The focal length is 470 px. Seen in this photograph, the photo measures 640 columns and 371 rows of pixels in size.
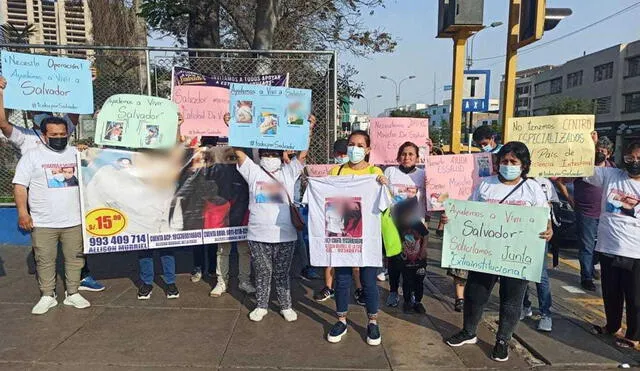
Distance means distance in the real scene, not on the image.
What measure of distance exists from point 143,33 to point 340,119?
1041cm

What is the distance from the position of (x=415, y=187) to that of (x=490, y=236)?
105 cm

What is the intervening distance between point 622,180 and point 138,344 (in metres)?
4.35

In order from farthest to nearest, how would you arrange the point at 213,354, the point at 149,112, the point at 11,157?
the point at 11,157 → the point at 149,112 → the point at 213,354

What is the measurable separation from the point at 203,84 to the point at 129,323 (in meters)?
3.11

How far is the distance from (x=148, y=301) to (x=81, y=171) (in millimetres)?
1528

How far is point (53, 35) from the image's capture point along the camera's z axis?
105 feet

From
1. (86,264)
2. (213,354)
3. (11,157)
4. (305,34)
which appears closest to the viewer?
(213,354)

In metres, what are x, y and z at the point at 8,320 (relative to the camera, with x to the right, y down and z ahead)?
(-2.96, 1.28, 4.48)

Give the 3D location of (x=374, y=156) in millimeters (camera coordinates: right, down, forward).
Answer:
(667, -355, 5770)

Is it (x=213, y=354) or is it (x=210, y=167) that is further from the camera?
(x=210, y=167)

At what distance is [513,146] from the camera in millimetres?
3746

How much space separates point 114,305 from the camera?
16.2ft

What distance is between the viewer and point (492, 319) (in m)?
4.72

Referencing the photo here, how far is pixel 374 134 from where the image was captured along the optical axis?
5.78 m

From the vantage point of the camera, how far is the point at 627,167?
398cm

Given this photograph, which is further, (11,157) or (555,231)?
(11,157)

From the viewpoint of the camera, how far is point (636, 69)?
160 ft

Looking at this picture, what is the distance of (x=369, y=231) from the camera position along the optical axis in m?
4.05

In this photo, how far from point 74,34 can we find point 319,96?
30.2 m

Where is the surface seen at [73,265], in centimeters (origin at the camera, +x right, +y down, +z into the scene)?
(-251, 81, 480)

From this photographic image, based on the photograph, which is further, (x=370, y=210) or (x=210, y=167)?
(x=210, y=167)

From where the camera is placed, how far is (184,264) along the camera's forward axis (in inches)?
263
